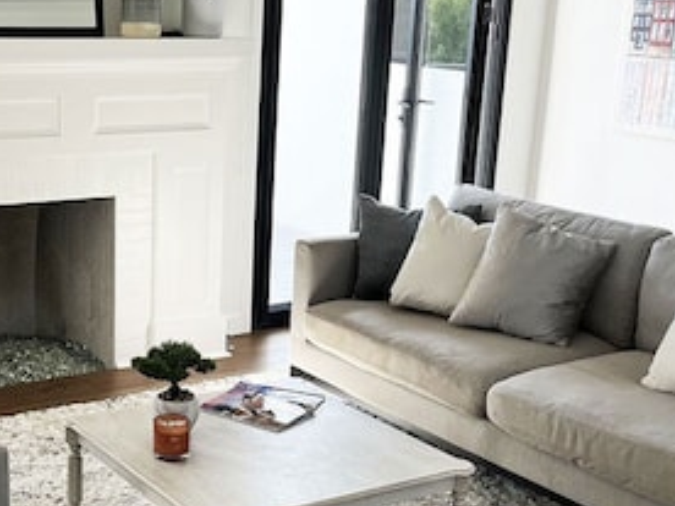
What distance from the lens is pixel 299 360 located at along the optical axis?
4.44 m

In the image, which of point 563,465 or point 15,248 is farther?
point 15,248

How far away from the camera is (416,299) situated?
13.8ft

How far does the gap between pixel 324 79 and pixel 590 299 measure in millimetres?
2014

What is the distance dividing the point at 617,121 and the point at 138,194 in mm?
2424

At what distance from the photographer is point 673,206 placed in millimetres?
5681

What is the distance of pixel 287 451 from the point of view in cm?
304

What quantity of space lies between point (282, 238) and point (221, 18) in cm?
123

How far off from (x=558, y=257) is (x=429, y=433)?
0.72 m

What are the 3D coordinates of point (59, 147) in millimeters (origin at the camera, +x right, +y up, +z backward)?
(-1071, 408, -4488)

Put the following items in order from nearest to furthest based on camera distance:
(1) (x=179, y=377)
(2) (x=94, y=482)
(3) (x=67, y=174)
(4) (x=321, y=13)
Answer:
(1) (x=179, y=377)
(2) (x=94, y=482)
(3) (x=67, y=174)
(4) (x=321, y=13)

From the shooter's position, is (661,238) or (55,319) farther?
(55,319)

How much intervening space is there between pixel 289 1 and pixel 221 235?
1.14 m

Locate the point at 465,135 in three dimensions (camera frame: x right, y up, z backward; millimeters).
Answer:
(640, 594, -6171)

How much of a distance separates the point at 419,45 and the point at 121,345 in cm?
222

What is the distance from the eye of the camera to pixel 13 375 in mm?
4647

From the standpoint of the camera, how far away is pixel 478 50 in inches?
240

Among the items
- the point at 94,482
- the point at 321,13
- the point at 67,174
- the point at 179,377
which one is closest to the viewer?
the point at 179,377

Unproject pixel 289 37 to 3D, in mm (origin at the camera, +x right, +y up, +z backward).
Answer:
(-223, 978, -5430)

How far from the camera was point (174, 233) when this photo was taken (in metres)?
4.89

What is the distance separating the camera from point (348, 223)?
5894 mm

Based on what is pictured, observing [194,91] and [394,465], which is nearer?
[394,465]

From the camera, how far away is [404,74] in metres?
5.99
